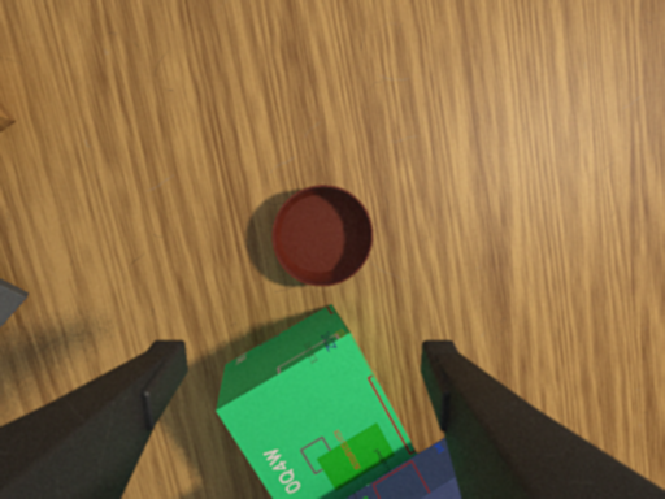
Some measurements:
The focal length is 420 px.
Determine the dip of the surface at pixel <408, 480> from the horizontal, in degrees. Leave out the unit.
60

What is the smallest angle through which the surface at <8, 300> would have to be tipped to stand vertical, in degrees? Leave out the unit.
70

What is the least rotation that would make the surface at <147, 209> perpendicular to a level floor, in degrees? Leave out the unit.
90

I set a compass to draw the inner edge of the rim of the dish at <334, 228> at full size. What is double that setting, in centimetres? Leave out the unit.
6.3

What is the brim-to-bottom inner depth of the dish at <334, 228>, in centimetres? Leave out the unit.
1.8

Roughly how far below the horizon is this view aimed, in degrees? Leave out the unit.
78

